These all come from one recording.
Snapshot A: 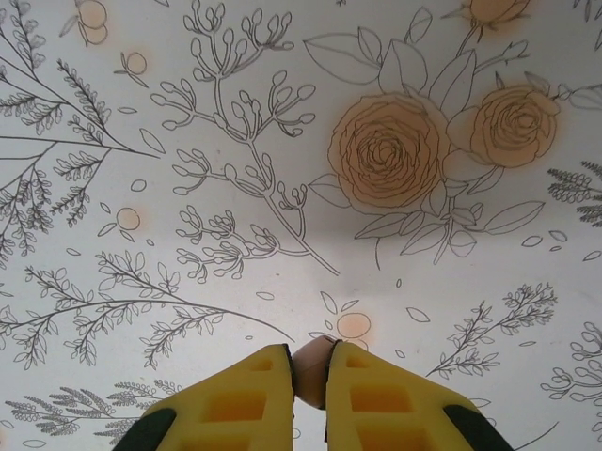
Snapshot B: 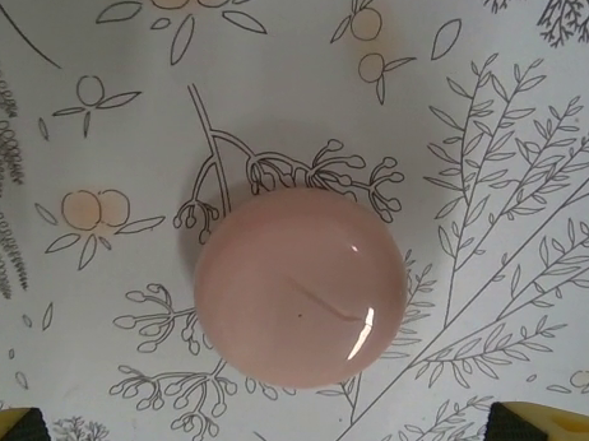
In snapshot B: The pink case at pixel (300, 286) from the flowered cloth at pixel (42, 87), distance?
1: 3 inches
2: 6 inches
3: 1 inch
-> 1
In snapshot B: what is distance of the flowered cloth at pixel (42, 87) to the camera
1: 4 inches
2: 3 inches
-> 1
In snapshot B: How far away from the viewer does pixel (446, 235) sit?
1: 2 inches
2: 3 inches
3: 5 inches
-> 3
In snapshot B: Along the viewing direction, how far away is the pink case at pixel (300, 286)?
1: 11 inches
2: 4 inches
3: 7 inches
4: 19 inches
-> 2
